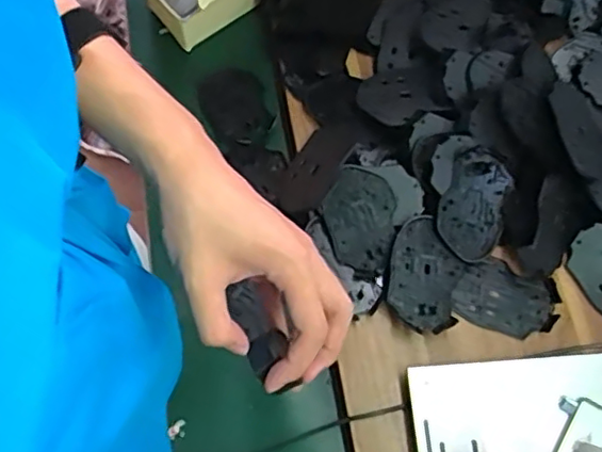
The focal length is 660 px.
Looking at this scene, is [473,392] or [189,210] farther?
[473,392]

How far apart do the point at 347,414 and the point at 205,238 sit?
34.9 cm

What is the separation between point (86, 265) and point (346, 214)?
0.35 m

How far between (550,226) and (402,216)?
6.32 inches

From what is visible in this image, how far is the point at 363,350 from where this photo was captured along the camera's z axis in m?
0.68

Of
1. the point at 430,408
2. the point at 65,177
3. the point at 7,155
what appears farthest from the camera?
the point at 430,408

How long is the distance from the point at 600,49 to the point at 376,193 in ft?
1.10

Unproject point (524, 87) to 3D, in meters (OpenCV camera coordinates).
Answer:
(0.238, -0.147, 0.701)

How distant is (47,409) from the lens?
1.095 feet

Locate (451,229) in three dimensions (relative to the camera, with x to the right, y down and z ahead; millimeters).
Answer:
(157, 4, 689)

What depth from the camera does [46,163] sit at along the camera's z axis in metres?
0.34

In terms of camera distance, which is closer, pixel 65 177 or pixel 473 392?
pixel 65 177

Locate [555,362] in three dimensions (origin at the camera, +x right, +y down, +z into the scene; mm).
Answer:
(252, 136, 654)

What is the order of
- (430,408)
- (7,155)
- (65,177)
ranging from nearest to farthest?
(7,155), (65,177), (430,408)

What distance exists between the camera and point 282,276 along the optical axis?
37.2 cm

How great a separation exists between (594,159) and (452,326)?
0.24m

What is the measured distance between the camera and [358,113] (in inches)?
28.96

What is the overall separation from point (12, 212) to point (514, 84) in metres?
0.55

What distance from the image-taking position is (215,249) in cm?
36.7

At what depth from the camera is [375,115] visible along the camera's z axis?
72.9 centimetres

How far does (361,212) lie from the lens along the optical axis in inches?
27.58

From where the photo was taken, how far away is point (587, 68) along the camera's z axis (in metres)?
0.78

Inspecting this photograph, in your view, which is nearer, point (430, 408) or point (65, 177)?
point (65, 177)
